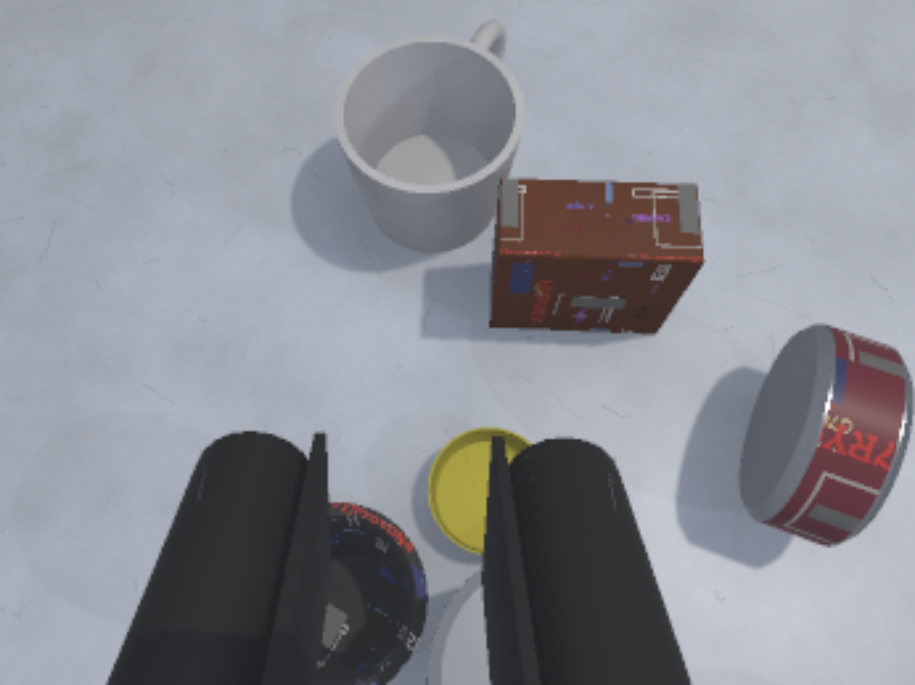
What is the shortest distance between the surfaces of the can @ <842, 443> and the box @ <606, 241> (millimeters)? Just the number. 50
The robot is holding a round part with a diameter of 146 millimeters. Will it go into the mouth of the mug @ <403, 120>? No
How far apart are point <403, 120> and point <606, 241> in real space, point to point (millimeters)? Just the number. 147
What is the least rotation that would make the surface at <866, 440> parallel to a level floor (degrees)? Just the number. 17
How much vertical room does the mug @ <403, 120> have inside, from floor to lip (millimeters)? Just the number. 67
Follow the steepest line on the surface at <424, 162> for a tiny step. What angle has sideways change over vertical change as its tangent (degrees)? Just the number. 90
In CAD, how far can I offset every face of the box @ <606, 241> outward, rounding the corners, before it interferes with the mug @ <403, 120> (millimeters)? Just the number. 8
